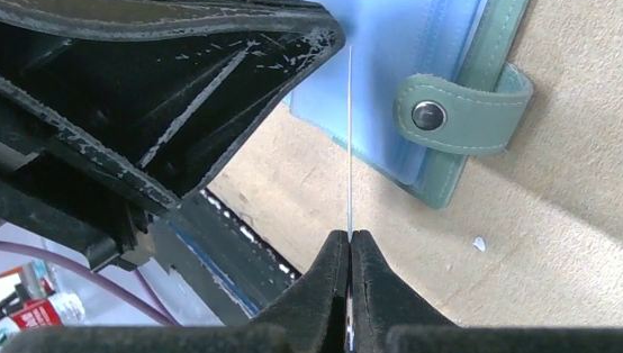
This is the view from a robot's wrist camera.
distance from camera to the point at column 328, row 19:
0.16 meters.
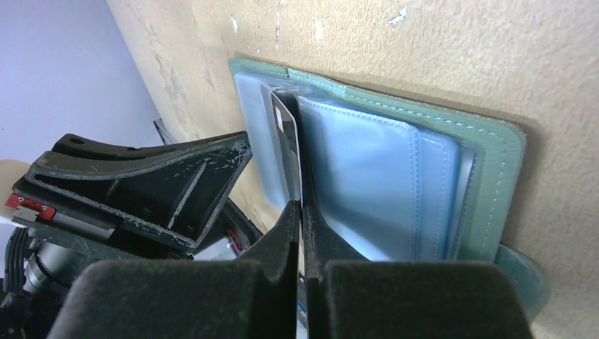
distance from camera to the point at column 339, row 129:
0.12 meters.
